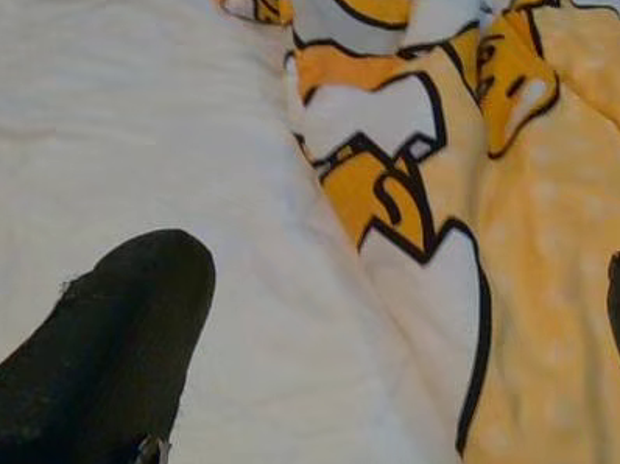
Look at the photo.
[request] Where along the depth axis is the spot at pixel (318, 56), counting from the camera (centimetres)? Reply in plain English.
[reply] From where the picture was taken, the spot at pixel (318, 56) is about 44.9 centimetres away.
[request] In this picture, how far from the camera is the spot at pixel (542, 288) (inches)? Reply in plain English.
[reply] The depth of the spot at pixel (542, 288) is 11.5 inches.
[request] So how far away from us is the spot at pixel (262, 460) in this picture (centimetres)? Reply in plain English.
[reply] From where the picture was taken, the spot at pixel (262, 460) is about 29.5 centimetres away.
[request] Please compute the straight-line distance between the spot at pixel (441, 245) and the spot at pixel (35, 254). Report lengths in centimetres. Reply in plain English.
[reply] The actual distance between the spot at pixel (441, 245) and the spot at pixel (35, 254) is close to 25.9 centimetres.
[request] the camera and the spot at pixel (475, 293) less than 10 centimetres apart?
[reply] No
